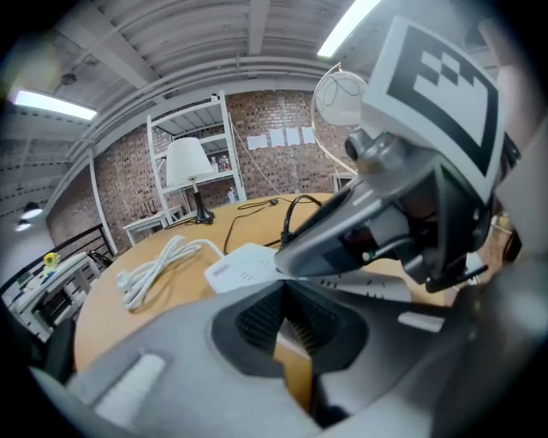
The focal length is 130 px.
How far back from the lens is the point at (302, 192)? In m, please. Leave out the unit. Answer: 2.09
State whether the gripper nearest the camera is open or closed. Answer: It looks at least partly open, with a gap visible between its jaws.
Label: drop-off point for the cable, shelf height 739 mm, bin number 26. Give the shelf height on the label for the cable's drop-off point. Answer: 739 mm
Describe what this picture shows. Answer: A wide-angle view over a wooden table with a white power strip, its coiled cord, black cables and a lamp with a white shade, in a room with brick walls, and with gripper hardware in the foreground.
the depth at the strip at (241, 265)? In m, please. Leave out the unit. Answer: 0.15
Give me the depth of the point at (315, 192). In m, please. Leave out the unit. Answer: 2.15
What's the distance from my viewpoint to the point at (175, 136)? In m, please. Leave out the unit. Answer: 1.35
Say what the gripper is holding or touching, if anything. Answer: The nearest gripper's jaws don't appear to be holding anything.
